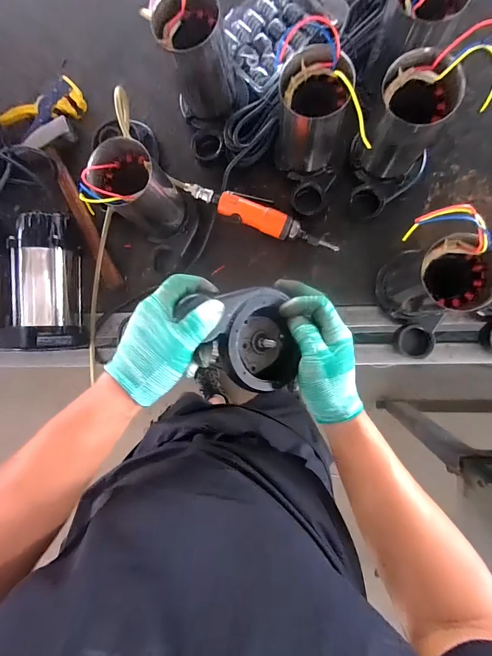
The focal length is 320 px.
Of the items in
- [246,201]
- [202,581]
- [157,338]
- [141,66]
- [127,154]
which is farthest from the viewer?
[141,66]

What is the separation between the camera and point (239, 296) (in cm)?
35.1

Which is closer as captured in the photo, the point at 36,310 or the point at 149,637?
the point at 149,637

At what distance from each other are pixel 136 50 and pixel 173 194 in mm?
351

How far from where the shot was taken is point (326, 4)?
521mm

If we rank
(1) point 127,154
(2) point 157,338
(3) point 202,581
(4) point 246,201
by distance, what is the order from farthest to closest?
(4) point 246,201, (1) point 127,154, (2) point 157,338, (3) point 202,581

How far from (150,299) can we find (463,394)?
4.580 feet

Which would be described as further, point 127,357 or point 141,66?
point 141,66

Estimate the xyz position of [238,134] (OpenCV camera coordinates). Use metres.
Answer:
(-0.012, -0.315, 0.522)

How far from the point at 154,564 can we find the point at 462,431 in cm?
147.3

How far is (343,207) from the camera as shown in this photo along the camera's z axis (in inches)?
21.33

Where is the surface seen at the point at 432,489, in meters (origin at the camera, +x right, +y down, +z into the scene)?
(0.606, 0.524, 1.042)

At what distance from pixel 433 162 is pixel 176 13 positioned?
1.456 ft

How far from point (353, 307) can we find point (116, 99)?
18.90 inches

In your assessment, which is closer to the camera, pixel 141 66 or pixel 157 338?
pixel 157 338

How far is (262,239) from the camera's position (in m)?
0.562

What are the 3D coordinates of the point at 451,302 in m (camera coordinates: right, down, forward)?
(0.261, -0.033, 0.408)

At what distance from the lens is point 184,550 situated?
23.1 cm

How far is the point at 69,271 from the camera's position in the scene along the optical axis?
570 mm

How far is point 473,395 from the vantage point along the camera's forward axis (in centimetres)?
128.3

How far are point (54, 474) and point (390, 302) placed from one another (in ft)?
1.630

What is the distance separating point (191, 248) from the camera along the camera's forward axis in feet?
1.857

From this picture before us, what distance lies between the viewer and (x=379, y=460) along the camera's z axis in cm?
33.5
